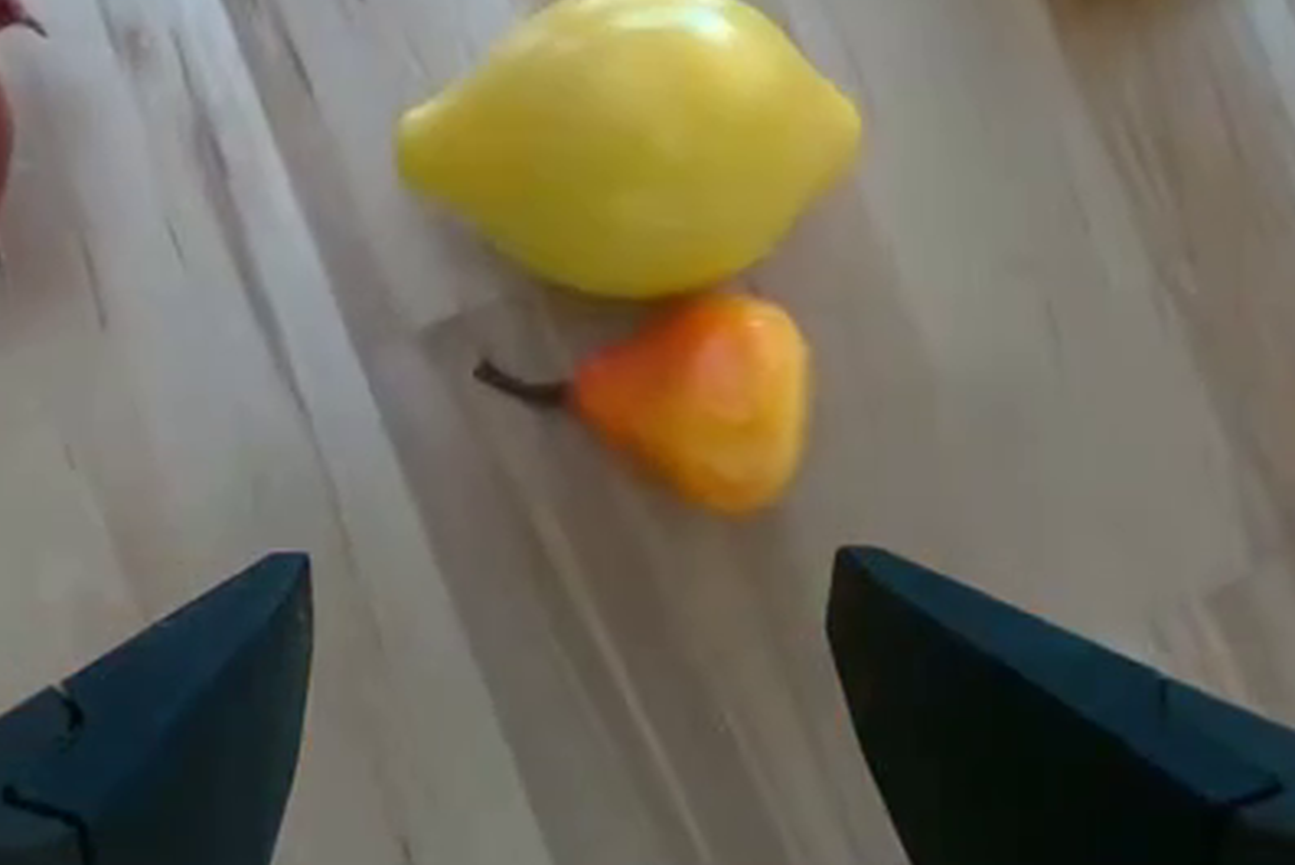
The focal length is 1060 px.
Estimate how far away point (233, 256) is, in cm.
16.8
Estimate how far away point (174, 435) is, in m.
0.165
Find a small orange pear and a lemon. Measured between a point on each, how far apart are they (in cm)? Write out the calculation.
Small orange pear: at (702, 396), depth: about 14.8 cm
Lemon: at (631, 135), depth: about 14.0 cm
Gap across the image: about 3.6 cm
Depth gap = 14.8 - 14.0 = 0.8 cm
Total distance = sqrt(gap across the image^2 + depth gap^2) = sqrt(3.6^2 + 0.8^2) = 3.7 cm
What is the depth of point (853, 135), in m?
0.150
